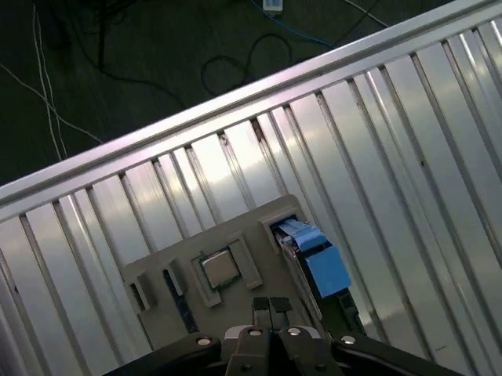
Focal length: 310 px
> How far does the camera sit from the disk?
It's about 0.188m away.
> Planning a pinch grasp: is the small square silver chip narrower than the 0.01m finger gap? True or false?
false
> depth of the small square silver chip
Looks like 0.327m.
